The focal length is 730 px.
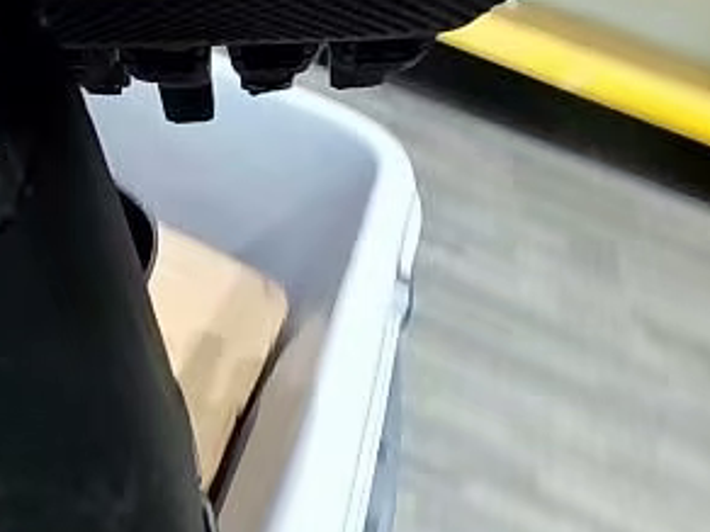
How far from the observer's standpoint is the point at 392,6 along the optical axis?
0.07 m

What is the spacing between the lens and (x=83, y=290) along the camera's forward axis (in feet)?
0.21

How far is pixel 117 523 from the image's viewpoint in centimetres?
7.3

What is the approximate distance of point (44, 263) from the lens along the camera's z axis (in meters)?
0.06

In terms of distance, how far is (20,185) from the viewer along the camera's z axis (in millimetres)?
56

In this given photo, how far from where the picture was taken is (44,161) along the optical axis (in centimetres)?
5.8

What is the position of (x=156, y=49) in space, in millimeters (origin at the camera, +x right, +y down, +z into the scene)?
(-22, -25, 79)

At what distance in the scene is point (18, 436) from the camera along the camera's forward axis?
0.06 m

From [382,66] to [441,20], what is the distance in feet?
0.10

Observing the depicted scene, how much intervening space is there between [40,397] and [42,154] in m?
0.02

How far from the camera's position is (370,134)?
308mm

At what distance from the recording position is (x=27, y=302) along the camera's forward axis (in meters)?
0.06

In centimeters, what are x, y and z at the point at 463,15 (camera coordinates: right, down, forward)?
(1.0, -2.5, 7.4)

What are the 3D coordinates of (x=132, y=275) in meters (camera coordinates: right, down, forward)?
(-0.022, 0.001, 0.071)
